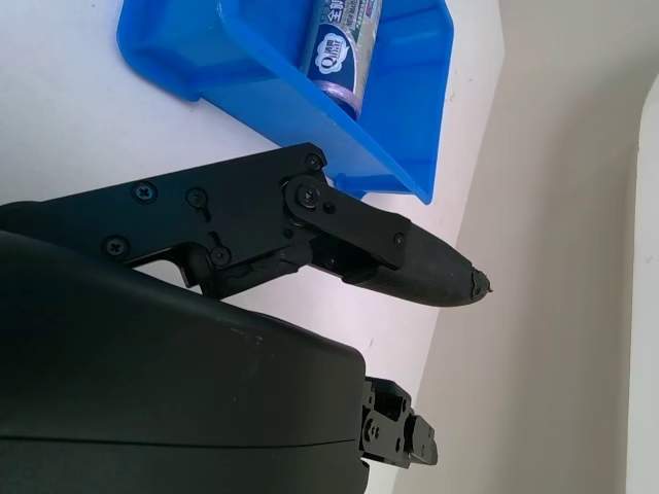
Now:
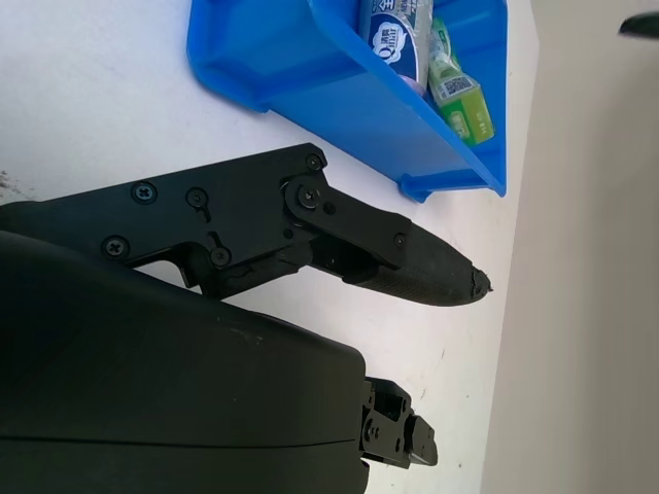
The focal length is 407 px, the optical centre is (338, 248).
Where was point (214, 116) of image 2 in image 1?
[147, 104]
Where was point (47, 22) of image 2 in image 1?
out of view
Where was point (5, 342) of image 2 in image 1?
on the gripper
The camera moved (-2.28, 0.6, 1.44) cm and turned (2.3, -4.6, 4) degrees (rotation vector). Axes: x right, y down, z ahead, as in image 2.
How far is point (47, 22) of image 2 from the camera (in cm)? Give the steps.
Same point in image 1: out of view, so can't triangulate
Depth ≈ 13.6 cm
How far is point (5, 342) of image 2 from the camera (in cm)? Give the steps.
Same point in image 1: it moves with the camera, so can't triangulate
Depth ≈ 4.6 cm
